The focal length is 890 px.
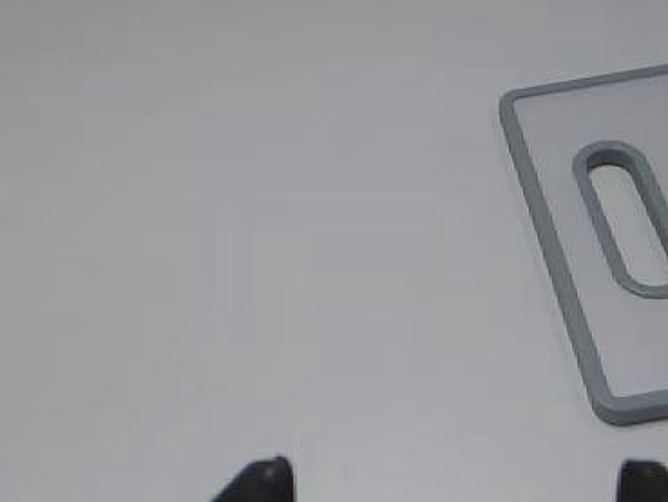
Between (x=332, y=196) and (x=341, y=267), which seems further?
(x=332, y=196)

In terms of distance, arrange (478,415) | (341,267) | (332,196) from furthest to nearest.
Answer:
(332,196) > (341,267) > (478,415)

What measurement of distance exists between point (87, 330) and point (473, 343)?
19.1cm

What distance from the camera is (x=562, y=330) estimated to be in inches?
16.07

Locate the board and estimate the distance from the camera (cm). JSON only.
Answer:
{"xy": [576, 319], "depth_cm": 40.3}

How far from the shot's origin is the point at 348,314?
1.431 ft

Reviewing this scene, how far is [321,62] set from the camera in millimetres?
576

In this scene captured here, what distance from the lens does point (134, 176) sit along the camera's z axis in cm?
52.9

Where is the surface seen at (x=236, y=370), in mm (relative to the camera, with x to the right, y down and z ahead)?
(-46, 56, 424)

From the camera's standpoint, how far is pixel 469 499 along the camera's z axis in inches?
14.17

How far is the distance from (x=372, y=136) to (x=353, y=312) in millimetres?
130

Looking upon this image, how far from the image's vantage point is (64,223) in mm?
511

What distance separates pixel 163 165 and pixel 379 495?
0.822ft

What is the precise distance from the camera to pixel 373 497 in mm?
368

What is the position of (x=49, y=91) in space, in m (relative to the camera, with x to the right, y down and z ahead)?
(-0.178, -0.100, 0.598)

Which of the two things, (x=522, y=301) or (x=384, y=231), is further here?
(x=384, y=231)

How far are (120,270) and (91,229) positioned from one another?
3.9 cm

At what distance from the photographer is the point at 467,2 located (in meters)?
0.597
